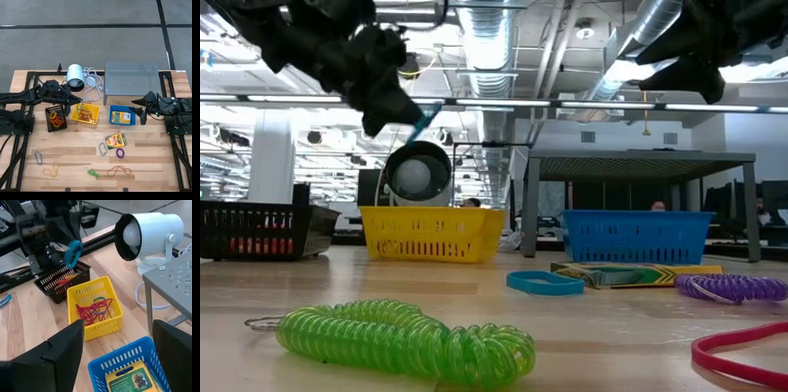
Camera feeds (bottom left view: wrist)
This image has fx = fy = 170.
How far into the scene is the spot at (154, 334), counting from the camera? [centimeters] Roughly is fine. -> ~10 cm
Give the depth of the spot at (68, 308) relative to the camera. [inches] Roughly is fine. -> ~16 in
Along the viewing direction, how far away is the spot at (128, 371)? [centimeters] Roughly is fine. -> ~29 cm
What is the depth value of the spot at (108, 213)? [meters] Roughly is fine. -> ~3.83 m
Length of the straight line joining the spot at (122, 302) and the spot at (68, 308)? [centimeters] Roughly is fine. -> ~14 cm
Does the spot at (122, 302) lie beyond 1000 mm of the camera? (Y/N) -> N
